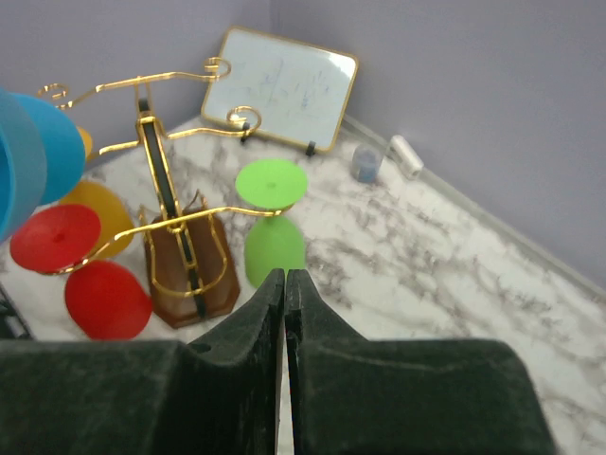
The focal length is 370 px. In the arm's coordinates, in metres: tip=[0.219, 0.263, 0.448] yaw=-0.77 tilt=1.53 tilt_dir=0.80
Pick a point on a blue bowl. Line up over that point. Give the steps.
Blue bowl: pixel (62, 139)
Spot straight below the gripper: (276, 440)
Gap right in the image ~ -0.150 m
Gap up in the image ~ 0.123 m
Image right, in the arm's axes = (cos(yaw), sin(yaw)) = (cos(-0.77), sin(-0.77)) = (0.718, -0.696)
Image up, in the arm's axes = (-sin(yaw), cos(yaw)) = (0.696, 0.718)
Move = gap right * image right + gap up * image up = -0.150 * (0.718, -0.696) + 0.123 * (0.696, 0.718) = (-0.022, 0.193) m
Goal = tip + move = (0.219, 0.263) + (-0.022, 0.193) = (0.197, 0.456) m
Distance to move = sqrt((-0.022)**2 + 0.193**2) = 0.194 m
Lined up before moving (within 0.02 m)? 0.194 >= 0.02, so no
